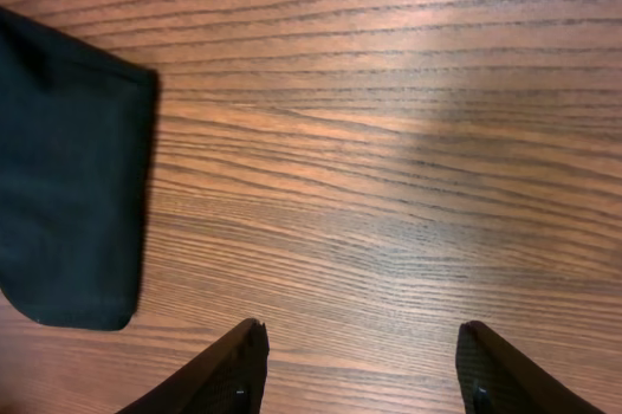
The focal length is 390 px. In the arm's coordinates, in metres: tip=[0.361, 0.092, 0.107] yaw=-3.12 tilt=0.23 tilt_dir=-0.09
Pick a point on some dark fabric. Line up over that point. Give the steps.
Dark fabric: at (71, 99)
Spot straight below the gripper: (413, 182)
Error right in the image ≈ -0.206 m
Error up in the image ≈ 0.035 m
Image right, in the arm's axes = (cos(yaw), sin(yaw)) = (cos(-3.12), sin(-3.12)) = (-1.000, -0.022)
Image up, in the arm's axes = (-sin(yaw), cos(yaw)) = (0.022, -1.000)
Move = error right * image right + error up * image up = -0.206 * (-1.000, -0.022) + 0.035 * (0.022, -1.000) = (0.207, -0.030) m
Goal = tip + move = (0.361, 0.092) + (0.207, -0.030) = (0.568, 0.062) m
Length of the move = sqrt(0.207^2 + (-0.030)^2) = 0.209 m
Lined up to begin with (within 0.02 m)? 0.209 >= 0.02, so no
